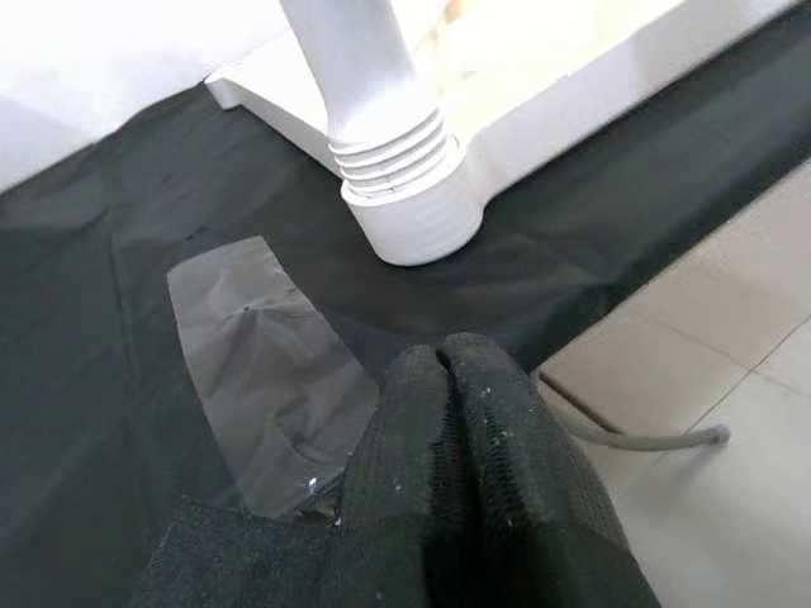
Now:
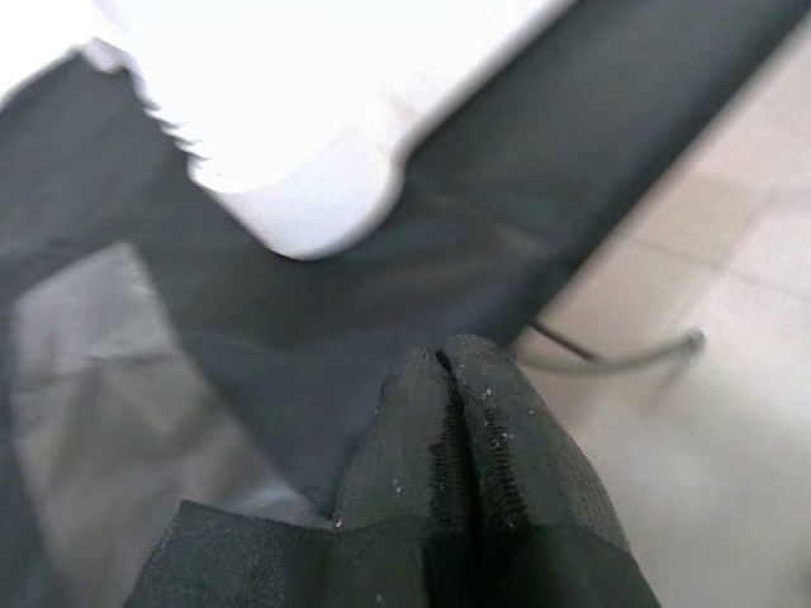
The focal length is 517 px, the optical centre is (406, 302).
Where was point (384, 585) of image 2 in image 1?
on the gripper
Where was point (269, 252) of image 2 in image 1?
[369, 261]
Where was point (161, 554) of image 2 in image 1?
on the gripper
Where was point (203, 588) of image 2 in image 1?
on the gripper
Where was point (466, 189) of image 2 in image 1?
[538, 234]
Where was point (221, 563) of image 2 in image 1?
on the gripper
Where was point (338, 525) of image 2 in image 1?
on the gripper
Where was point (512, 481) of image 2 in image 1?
on the gripper
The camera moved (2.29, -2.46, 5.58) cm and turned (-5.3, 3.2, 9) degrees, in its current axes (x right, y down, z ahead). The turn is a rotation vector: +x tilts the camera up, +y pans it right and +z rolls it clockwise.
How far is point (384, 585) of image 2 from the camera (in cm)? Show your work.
In image 1: it moves with the camera, so can't triangulate
Depth ≈ 5.6 cm
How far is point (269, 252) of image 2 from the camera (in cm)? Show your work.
In image 1: (369, 261)
Lens distortion: small
Without the rotation = (369, 261) rotated by (5.3, -3.2, -9) degrees = (329, 221)
Shift in x = 329 - 269 = 60 px
Pixels from centre = 329 - 406 = -77 px
Depth = (focal length * move right - pixels from centre * move ahead) / shift = (517 * 2.29 - (-77) * 5.58) / 60 = (1183.93 - (-429.66)) / 60 = 1613.59 / 60 = 26.9 cm
